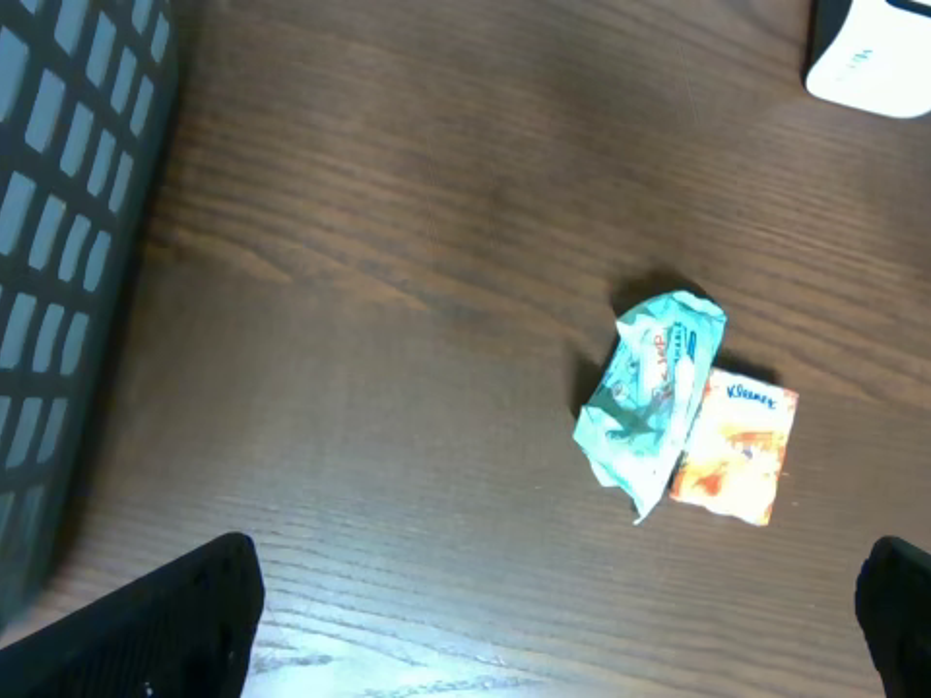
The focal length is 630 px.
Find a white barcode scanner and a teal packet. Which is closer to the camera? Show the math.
White barcode scanner: pixel (897, 49), depth ≈ 35.6 cm
Teal packet: pixel (639, 413), depth ≈ 31.9 cm
Depths: 31.9 < 35.6
Answer: teal packet
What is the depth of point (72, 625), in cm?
6.7
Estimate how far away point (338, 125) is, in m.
0.348
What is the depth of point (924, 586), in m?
0.080
